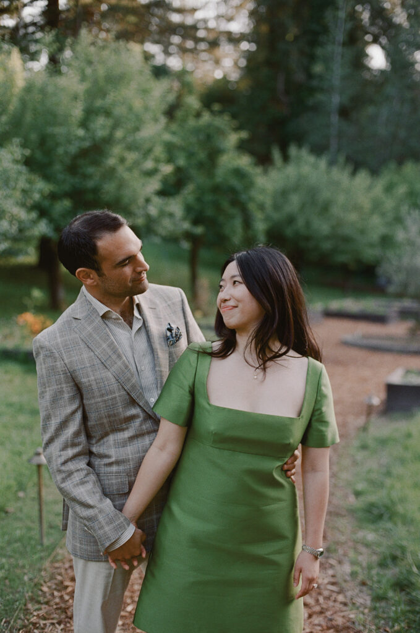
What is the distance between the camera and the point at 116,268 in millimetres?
2025

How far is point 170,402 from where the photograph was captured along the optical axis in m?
1.92

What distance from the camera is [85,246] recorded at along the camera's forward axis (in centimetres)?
200

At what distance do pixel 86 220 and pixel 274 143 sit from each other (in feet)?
107

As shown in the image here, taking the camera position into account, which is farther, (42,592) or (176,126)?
(176,126)

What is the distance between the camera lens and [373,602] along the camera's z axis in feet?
10.9

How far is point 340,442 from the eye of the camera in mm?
6473

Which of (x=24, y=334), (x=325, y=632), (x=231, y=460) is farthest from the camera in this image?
(x=24, y=334)

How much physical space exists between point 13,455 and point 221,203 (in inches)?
483

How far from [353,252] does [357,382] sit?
14.0m

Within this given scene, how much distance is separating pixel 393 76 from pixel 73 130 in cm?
2771

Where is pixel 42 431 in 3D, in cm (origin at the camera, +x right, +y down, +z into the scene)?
(-61, 42, 197)

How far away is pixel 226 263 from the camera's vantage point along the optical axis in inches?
81.1

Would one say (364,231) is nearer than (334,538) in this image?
No

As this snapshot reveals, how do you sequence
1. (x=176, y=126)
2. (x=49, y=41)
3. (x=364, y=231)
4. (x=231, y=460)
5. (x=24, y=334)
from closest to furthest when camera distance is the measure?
(x=231, y=460) < (x=49, y=41) < (x=24, y=334) < (x=176, y=126) < (x=364, y=231)

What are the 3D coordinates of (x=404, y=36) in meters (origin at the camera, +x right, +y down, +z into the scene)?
(11.15, -16.07, 30.89)

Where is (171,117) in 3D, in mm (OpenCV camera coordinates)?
(-1439, -7461, 20188)

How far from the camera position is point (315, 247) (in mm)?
22531

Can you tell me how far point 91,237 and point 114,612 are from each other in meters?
1.48

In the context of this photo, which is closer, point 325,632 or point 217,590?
point 217,590

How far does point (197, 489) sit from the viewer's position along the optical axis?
191 centimetres

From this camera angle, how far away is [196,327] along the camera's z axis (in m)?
2.48

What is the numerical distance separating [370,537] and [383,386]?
554 centimetres
